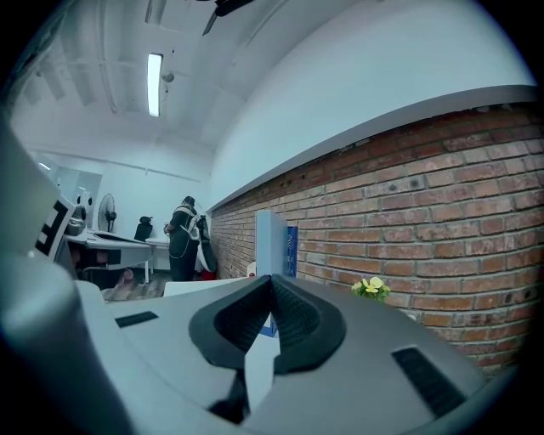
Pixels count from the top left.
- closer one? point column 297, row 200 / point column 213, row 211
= point column 297, row 200
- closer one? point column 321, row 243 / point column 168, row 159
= point column 321, row 243
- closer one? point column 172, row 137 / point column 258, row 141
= point column 258, row 141
